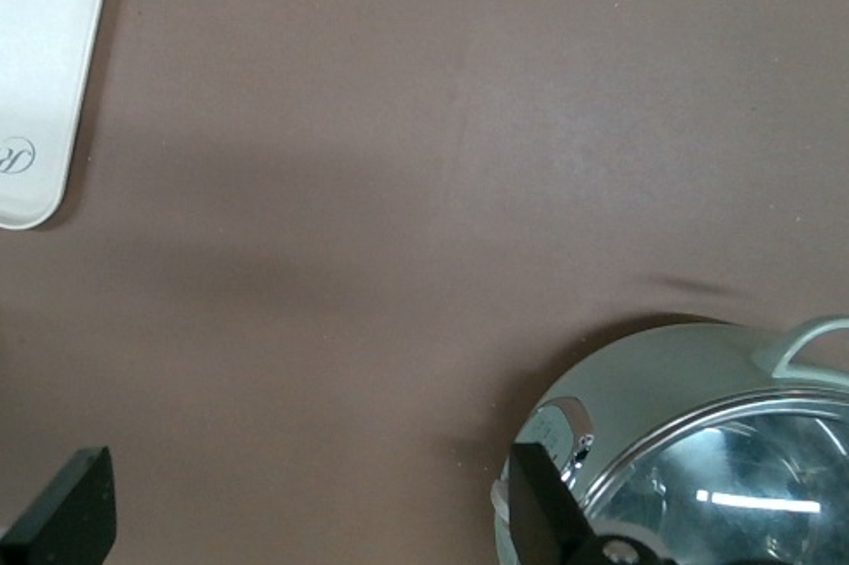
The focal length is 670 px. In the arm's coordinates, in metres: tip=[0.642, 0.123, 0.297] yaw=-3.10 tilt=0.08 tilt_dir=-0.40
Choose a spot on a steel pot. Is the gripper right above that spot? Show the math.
Steel pot: pixel (733, 463)
Where the gripper would land: (369, 264)
Offset right in the picture ≈ 0.224 m
Offset up in the picture ≈ -0.117 m
Picture right, in the arm's axes = (cos(yaw), sin(yaw)) = (cos(-3.10), sin(-3.10)) = (-0.999, -0.042)
Picture up, in the arm's axes = (-sin(yaw), cos(yaw)) = (0.042, -0.999)
Move = offset right × picture right + offset up × picture up = 0.224 × (-0.999, -0.042) + (-0.117) × (0.042, -0.999) = (-0.229, 0.107) m
Target = tip + move = (0.642, 0.123) + (-0.229, 0.107) = (0.413, 0.230) m
Length of the move = √((-0.229)² + 0.107²) = 0.253 m
Lined up (within 0.02 m)? 0.253 ≥ 0.02, so no
